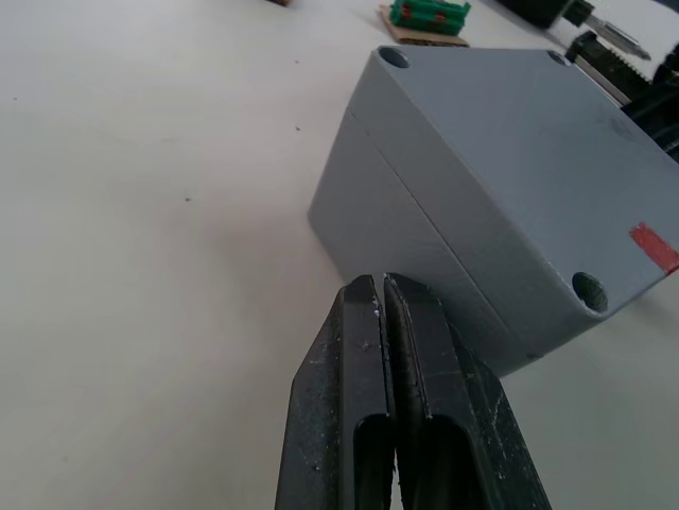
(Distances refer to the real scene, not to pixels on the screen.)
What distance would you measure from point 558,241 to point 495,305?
16 millimetres

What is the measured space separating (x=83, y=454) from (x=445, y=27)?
0.255 m

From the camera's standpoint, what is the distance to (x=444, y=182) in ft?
0.272

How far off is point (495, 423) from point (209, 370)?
0.068 m

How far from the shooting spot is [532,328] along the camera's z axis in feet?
0.251

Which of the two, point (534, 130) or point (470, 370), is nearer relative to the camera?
point (470, 370)

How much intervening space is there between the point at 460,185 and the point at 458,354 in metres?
0.031

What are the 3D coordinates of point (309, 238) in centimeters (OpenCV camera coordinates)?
(-1.0, -0.4, 13.2)

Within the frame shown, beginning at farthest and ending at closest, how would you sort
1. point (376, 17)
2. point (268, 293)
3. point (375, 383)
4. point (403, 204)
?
point (376, 17), point (268, 293), point (403, 204), point (375, 383)

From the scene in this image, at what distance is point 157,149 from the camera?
0.136 meters

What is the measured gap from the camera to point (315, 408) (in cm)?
6.0

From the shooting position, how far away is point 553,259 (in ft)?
0.234

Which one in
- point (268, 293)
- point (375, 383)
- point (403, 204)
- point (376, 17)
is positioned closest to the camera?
point (375, 383)

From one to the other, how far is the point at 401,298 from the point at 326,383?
1.12 inches

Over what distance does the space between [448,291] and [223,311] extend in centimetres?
5.9

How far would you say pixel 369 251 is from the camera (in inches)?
4.23

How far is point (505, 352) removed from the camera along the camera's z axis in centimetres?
8.0

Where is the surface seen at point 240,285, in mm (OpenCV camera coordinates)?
(-28, 9, 117)

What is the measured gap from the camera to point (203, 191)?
5.17 inches

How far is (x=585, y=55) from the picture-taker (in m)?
0.188

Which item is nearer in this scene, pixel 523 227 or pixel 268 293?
pixel 523 227

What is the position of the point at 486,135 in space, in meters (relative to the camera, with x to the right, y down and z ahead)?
(0.030, -0.024, 0.086)

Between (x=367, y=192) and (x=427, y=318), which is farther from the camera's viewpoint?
(x=367, y=192)
